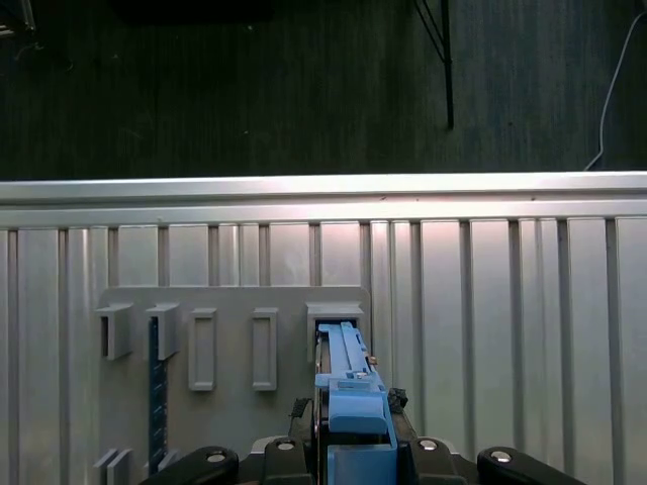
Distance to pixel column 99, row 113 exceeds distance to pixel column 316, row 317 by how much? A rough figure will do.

855 millimeters farther.

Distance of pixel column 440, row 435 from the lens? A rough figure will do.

Roughly 312 millimeters from the viewpoint.

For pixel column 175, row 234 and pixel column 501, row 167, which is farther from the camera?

That would be pixel column 501, row 167.

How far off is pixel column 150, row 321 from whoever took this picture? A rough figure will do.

About 277 millimeters.

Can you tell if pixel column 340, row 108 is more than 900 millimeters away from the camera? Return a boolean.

True

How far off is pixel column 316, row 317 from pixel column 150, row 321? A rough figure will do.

~116 millimeters

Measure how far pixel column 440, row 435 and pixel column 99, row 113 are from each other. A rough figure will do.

Straight line: 1214 millimeters.

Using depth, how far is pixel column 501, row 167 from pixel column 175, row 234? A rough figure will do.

It comes to 1069 millimeters.

